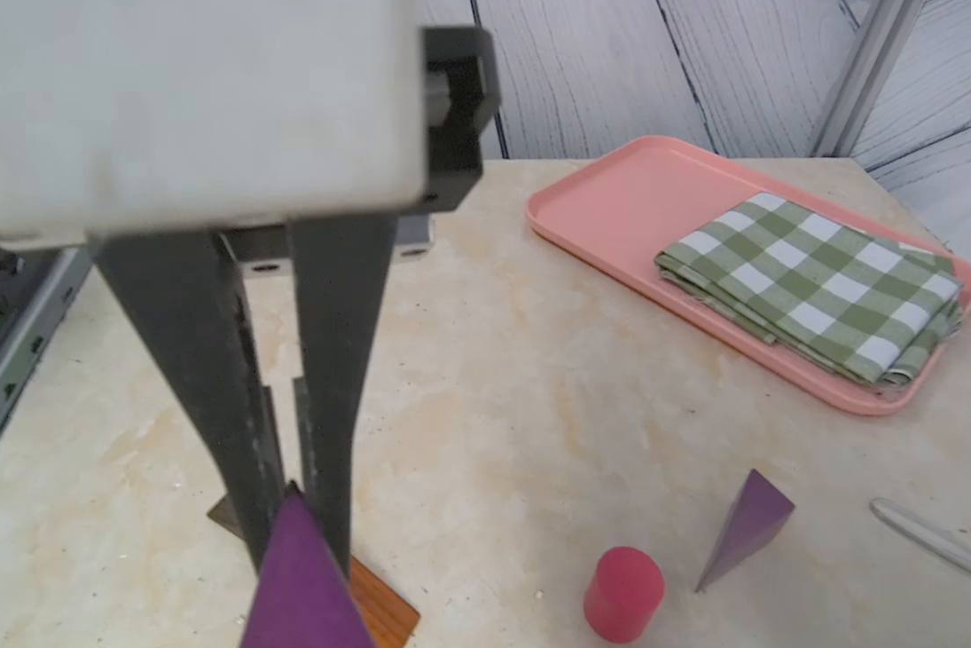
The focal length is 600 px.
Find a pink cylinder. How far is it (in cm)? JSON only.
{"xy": [625, 593], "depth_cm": 25.8}
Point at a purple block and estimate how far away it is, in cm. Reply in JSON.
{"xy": [762, 508], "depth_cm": 28.9}
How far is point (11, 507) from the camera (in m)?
0.316
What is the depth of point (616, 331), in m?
0.421
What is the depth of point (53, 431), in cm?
35.0
